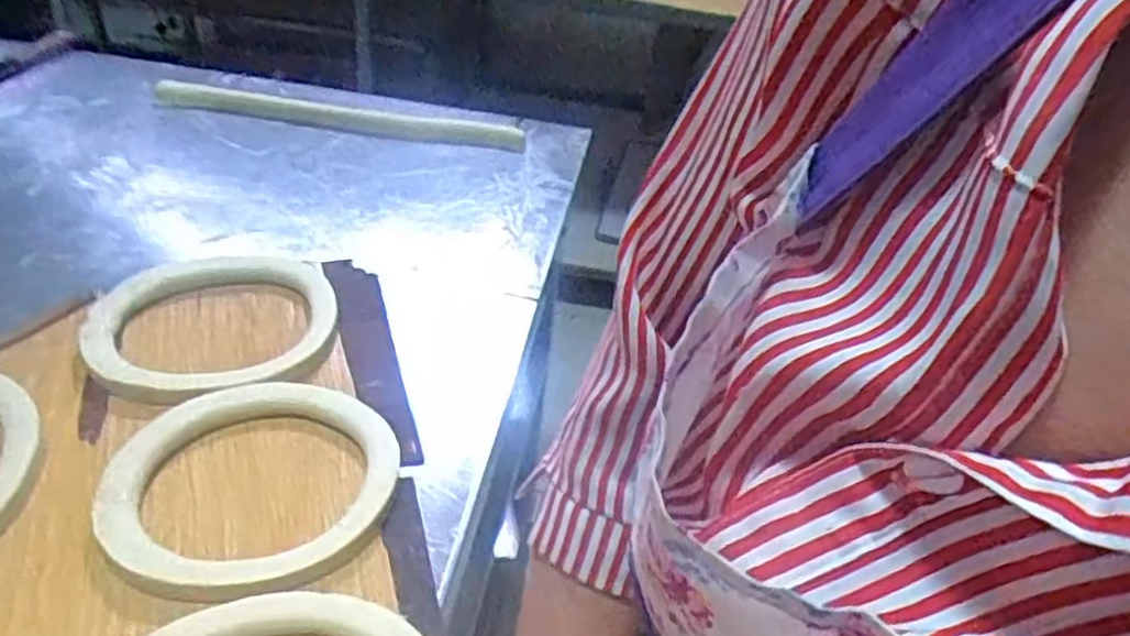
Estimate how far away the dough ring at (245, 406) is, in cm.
56.1
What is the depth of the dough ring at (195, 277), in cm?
69.1
